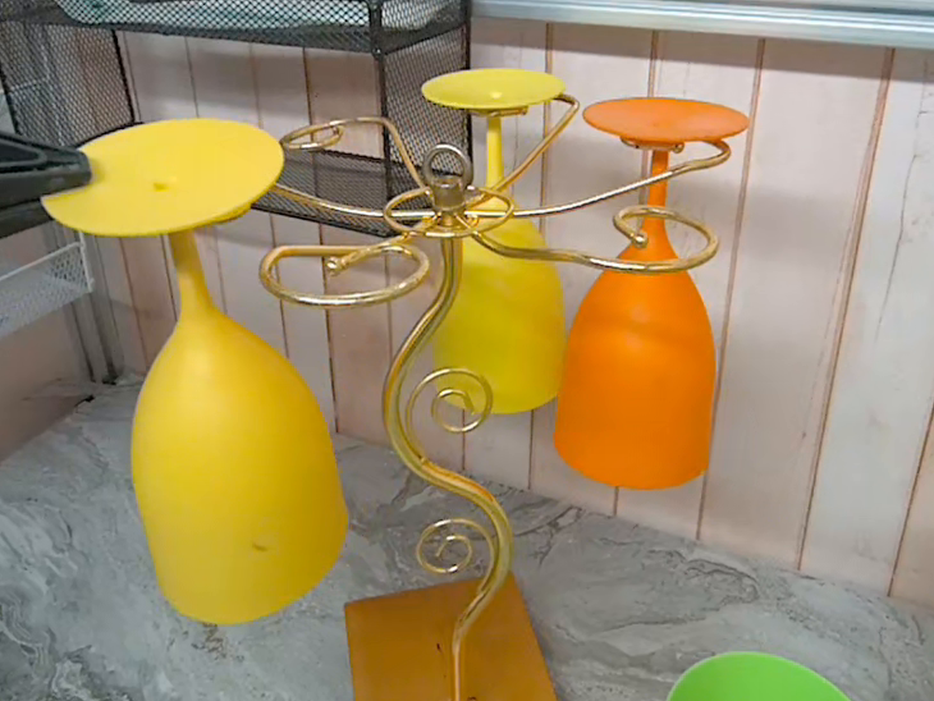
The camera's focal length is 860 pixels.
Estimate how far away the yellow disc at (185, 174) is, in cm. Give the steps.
Real span ≈ 6.5 cm
Opposite edges: (76, 188), (283, 162)
Span in pixels = √((283 - 76)² + (188 - 162)²) = 209 px
Depth = focal length · real span / span in pixels = 860 · 6.5 / 209 = 26.7 cm
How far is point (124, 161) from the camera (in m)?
0.290
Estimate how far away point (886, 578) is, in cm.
64.0
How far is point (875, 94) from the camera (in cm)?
52.6
